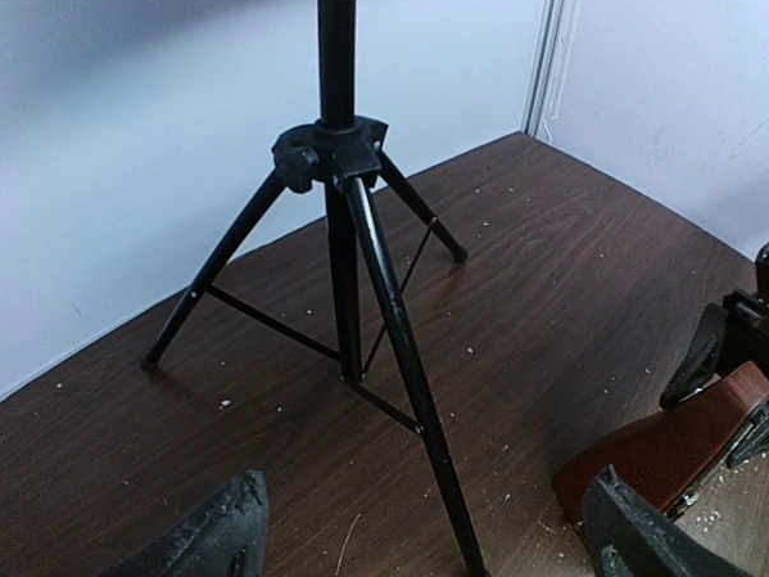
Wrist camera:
What's the planar correction from the current tool axis to the tripod leg at (374, 246)? No need to be exact. Answer: Left 28 millimeters; up 9 millimeters.
Robot self-check: advance 100 millimeters in gripper direction; still short of the tripod leg at (374, 246)? Answer: Yes.
